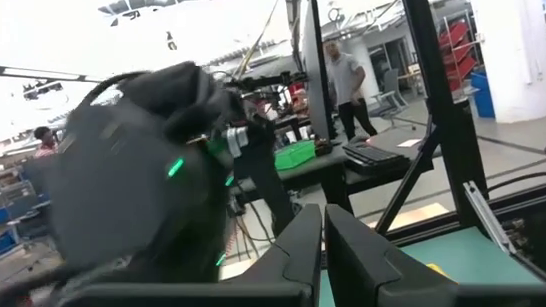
From where this photo was taken, how far away is the spot at (x=512, y=256)? No need to be exact.
Roughly 52 cm.

From where this photo was taken, how far away is the spot at (x=1, y=116)? No need to be exact.
Roughly 454 cm.

From where this photo was taken, how far away is the spot at (x=373, y=69)? No need to be exact.
Roughly 467 cm.

